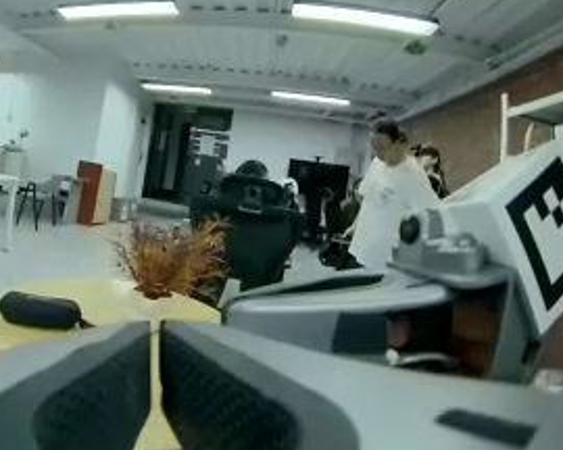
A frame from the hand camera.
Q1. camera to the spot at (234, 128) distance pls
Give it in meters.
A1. Close to 5.00 m.

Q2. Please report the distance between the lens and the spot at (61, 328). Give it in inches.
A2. Roughly 20 in.

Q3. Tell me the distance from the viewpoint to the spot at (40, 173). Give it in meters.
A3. The spot at (40, 173) sits about 3.77 m away.

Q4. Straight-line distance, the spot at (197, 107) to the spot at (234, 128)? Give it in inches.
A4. I'd say 28 in.

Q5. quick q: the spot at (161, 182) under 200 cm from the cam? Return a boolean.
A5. false

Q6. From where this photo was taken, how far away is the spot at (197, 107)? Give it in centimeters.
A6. About 464 cm.

